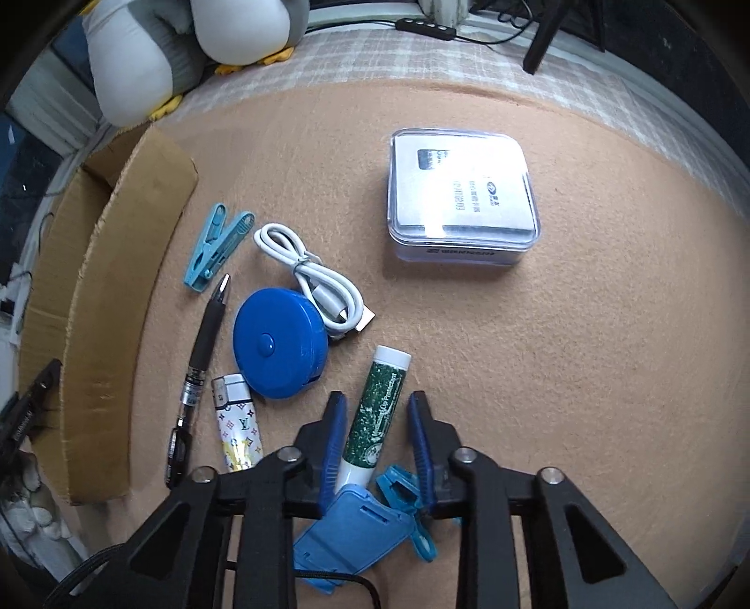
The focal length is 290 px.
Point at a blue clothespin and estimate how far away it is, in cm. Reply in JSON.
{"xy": [214, 246], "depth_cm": 14.1}
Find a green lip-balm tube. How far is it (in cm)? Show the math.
Position in the image: (378, 400)
Opposite edges: (354, 417), (388, 427)
Size in pixels = sqrt((388 - 354)^2 + (427 - 417)^2) = 35 px
True size ≈ 1.5 cm
Depth = focal length * true size / size in pixels = 290 * 1.5 / 35 = 12.4 cm
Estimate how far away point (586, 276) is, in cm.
12.7
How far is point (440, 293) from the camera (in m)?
0.135
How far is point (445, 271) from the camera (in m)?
0.136
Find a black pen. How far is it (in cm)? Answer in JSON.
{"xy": [178, 451], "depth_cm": 12.4}
